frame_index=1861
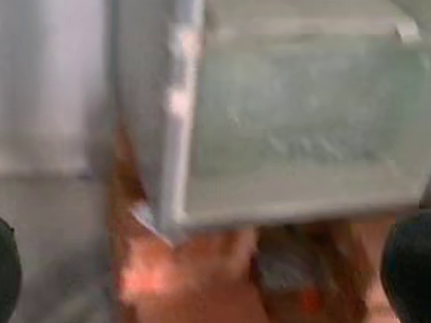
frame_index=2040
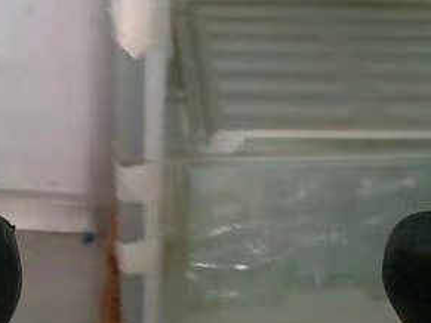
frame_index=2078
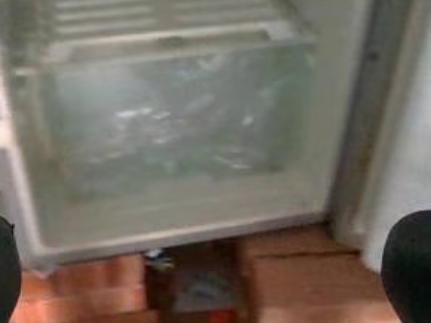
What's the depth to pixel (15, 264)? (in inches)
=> Approximately 3.9 inches
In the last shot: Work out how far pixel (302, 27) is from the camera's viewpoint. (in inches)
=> Approximately 29.8 inches
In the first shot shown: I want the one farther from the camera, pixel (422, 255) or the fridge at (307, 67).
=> The fridge at (307, 67)
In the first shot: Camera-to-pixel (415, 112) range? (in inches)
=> Approximately 36.6 inches
